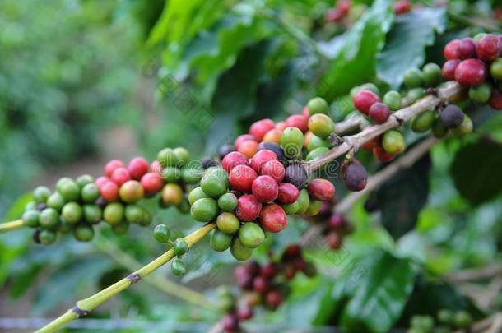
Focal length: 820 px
In this picture, how far from the camera is the green coffee cherry at (292, 142)?
about 398 millimeters
How far does the camera sit from the green leaf at (409, 43)?
about 523 millimeters
From the camera, how far is the spot at pixel (231, 110)?
about 632 millimeters
How much is the distance from the green coffee cherry at (292, 142) to the red coffee cherry at (273, 218)?
about 45 millimeters
distance the spot at pixel (470, 61) and the green leaf at (409, 43)
about 102 millimeters
From the camera's viewpoint, is the red coffee cherry at (273, 218) closer in than the spot at pixel (414, 188)? Return a boolean.
true
